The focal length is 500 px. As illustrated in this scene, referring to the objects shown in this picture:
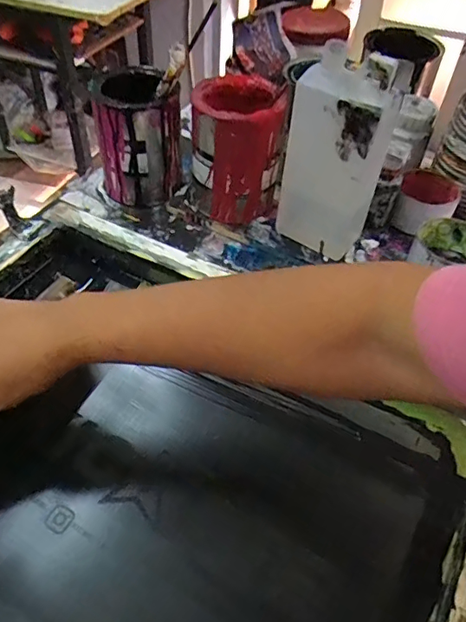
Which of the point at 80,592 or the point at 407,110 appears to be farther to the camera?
the point at 407,110

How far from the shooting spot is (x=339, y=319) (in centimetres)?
29.9

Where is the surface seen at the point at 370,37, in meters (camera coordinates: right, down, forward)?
(0.185, -0.368, 0.671)

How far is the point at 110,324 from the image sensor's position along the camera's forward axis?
34.6 cm

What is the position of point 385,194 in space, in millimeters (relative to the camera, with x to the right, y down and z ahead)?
(185, -141, 606)

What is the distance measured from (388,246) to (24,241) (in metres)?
0.436

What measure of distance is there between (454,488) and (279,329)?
9.13 inches

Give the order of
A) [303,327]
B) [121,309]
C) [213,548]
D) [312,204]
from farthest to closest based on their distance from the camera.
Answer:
[312,204]
[213,548]
[121,309]
[303,327]

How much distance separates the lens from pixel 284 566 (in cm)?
37.8

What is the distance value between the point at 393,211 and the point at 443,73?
4.633 feet

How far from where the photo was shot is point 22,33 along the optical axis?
5.224ft

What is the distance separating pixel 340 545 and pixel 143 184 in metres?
0.485

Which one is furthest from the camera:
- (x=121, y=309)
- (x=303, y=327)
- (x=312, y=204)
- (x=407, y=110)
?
(x=407, y=110)

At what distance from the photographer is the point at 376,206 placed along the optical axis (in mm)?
613

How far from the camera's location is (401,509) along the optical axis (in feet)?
1.334

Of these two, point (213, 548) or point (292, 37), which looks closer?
point (213, 548)

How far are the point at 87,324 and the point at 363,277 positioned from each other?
19.0 centimetres

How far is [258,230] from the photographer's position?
0.639 metres

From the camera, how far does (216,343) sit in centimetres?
32.8

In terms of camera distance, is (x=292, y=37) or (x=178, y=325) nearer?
(x=178, y=325)

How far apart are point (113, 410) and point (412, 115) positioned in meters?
0.517

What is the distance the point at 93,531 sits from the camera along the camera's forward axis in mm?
393

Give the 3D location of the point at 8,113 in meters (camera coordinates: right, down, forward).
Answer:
(-0.828, -0.729, 1.838)
